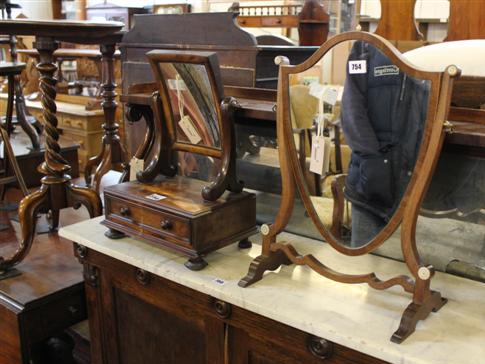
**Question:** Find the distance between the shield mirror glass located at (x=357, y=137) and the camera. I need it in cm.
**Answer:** Maybe 167.3 centimeters.

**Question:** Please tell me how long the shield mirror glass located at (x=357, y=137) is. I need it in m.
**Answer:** Around 0.420 meters long.

